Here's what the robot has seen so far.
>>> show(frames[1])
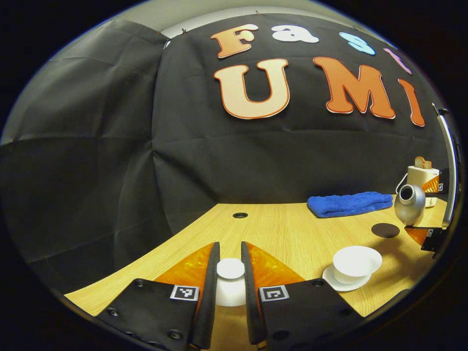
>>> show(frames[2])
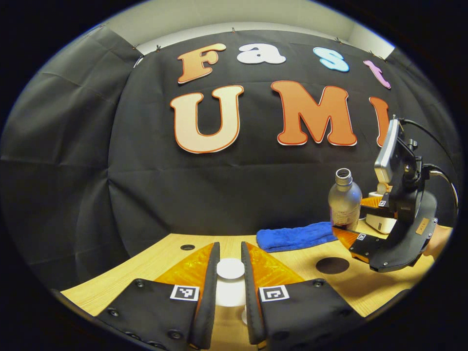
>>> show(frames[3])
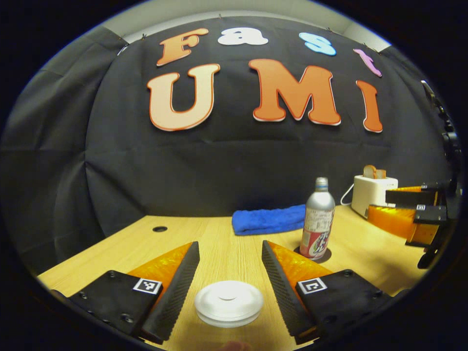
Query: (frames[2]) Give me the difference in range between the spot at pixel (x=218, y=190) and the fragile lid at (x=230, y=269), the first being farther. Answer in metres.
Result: about 0.526 meters
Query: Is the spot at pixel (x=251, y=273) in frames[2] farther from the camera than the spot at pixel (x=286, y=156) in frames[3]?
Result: nope
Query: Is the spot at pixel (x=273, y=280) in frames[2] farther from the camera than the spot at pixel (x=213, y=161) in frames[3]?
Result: nope
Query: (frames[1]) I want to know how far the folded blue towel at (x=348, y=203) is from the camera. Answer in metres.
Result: about 0.453 meters
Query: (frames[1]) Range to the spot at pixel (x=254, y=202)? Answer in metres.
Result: about 0.692 meters
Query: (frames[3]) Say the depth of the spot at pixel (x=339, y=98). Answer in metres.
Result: about 0.437 meters
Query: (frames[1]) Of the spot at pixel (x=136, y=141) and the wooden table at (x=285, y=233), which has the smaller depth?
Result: the wooden table at (x=285, y=233)
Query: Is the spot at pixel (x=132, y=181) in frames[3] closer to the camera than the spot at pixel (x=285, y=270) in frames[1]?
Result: nope
